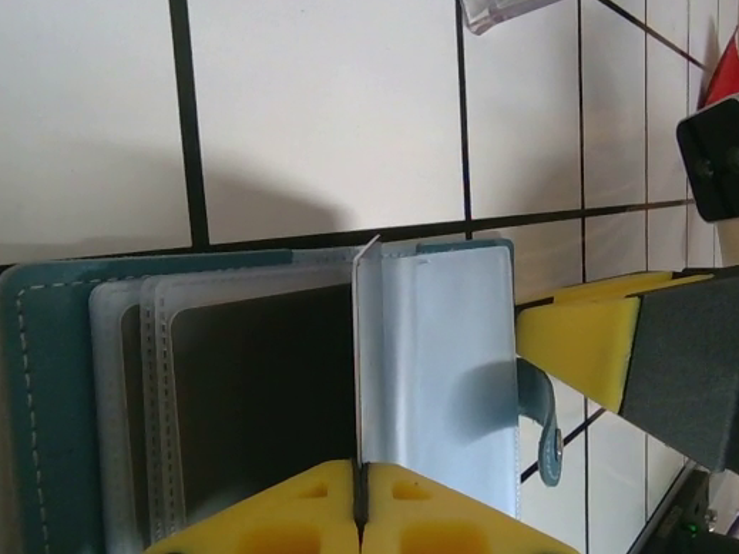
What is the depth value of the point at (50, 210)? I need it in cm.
8.9 cm
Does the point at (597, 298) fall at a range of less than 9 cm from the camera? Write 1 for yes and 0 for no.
0
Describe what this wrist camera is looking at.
An open blue-green folding holder with clear plastic sleeves lies on pale tiles with dark lines between them. Yellow gripper fingers reach in from the bottom edge, around a thin upright sleeve or page of the holder. On the right there is a yellow and dark grey object, with a black object and something red further up.
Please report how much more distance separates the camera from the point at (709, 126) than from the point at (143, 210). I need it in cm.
10.4 cm
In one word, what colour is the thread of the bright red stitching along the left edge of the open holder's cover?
White
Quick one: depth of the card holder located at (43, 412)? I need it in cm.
8.4 cm
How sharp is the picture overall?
Slightly soft and grainy
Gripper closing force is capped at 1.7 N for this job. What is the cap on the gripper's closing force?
1.7 N
